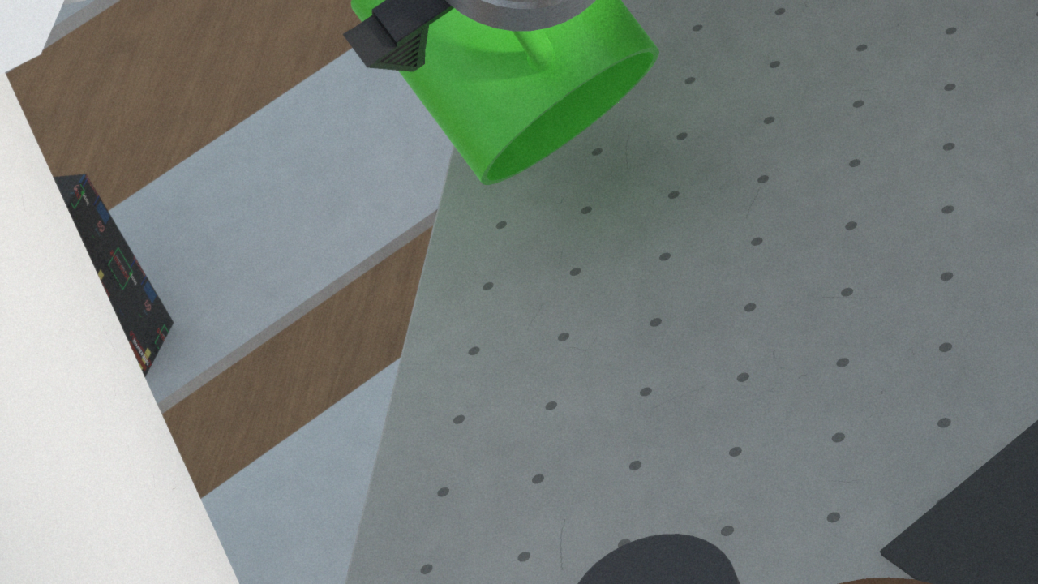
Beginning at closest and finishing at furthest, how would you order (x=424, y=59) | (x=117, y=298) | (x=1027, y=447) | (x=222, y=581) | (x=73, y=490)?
(x=73, y=490) → (x=222, y=581) → (x=1027, y=447) → (x=424, y=59) → (x=117, y=298)

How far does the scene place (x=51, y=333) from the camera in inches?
19.42

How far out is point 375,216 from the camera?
1.806 m

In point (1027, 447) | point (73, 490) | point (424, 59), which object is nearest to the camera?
point (73, 490)

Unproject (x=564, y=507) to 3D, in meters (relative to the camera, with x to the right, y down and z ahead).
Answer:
(0.016, 0.078, 0.885)

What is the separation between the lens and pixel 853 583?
0.676 metres

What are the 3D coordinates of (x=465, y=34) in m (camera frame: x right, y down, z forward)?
(-0.021, -0.100, 0.945)

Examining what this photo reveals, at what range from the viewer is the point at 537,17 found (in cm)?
85.3

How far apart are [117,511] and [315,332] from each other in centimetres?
173.0

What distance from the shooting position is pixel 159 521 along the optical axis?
20.50 inches

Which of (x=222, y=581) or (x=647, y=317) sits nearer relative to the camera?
(x=222, y=581)

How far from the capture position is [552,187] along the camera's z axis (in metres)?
1.029

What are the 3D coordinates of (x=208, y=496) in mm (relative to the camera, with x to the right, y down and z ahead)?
(-269, 177, 2102)

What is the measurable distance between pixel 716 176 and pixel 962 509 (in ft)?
0.749

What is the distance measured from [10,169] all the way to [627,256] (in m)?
0.516

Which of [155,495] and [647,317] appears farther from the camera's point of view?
[647,317]

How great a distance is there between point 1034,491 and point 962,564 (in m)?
0.037

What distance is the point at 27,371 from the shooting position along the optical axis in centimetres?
48.8

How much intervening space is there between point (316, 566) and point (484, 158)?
1.080m

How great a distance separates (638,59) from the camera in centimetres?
99.8

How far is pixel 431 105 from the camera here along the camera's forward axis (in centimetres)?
97.1

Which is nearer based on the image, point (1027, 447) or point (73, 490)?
point (73, 490)

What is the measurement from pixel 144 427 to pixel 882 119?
0.529 metres
